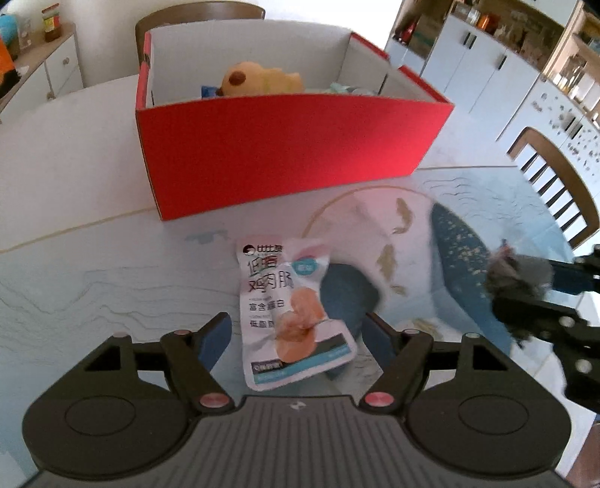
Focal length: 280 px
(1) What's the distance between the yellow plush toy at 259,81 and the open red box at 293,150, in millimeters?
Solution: 64 millimeters
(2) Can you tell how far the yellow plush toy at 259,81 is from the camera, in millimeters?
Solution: 191 millimeters
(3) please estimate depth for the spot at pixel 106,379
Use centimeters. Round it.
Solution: 6 centimeters
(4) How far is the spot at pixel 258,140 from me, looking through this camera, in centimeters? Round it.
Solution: 18 centimeters
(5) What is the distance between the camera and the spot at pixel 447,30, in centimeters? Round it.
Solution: 158 centimeters
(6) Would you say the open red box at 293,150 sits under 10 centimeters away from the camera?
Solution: no
